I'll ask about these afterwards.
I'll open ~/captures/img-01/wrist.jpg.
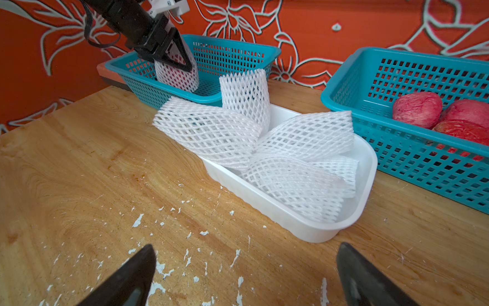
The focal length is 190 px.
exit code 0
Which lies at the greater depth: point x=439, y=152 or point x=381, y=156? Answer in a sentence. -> Checking point x=439, y=152 against point x=381, y=156, the farther from the camera turns out to be point x=381, y=156.
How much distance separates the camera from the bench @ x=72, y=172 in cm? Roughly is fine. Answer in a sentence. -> The depth at the bench @ x=72, y=172 is 35 centimetres.
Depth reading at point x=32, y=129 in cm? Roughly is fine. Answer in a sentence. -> Point x=32, y=129 appears at a camera distance of 46 centimetres.
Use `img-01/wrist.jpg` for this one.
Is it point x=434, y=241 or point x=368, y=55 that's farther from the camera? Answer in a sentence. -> Looking at point x=434, y=241 and point x=368, y=55, the one further back is point x=368, y=55.
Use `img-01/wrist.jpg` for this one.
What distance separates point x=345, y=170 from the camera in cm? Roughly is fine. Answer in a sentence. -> The z-distance from the camera to point x=345, y=170 is 25 centimetres.
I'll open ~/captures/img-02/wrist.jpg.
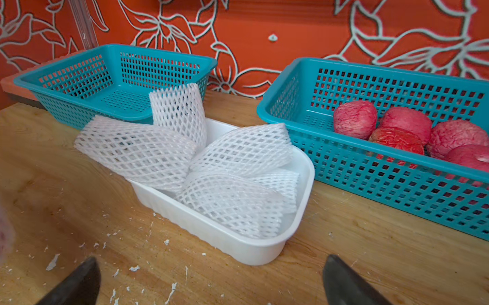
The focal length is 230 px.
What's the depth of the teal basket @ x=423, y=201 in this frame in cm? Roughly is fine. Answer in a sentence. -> The depth at the teal basket @ x=423, y=201 is 32 centimetres.
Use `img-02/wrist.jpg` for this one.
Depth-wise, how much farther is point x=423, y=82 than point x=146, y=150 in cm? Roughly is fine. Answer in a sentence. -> From the camera, point x=423, y=82 is more distant than point x=146, y=150 by 19 centimetres.
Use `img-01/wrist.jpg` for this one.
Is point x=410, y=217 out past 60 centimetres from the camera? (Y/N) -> N.
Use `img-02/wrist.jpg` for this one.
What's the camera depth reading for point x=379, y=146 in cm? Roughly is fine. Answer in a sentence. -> The distance between the lens and point x=379, y=146 is 28 centimetres.
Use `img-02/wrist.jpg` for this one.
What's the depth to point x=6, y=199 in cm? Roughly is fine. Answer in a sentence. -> From where the picture was taken, point x=6, y=199 is about 31 centimetres away.
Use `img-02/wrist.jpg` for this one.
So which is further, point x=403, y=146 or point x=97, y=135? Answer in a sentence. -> When point x=403, y=146 and point x=97, y=135 are compared by camera distance, the farther is point x=403, y=146.
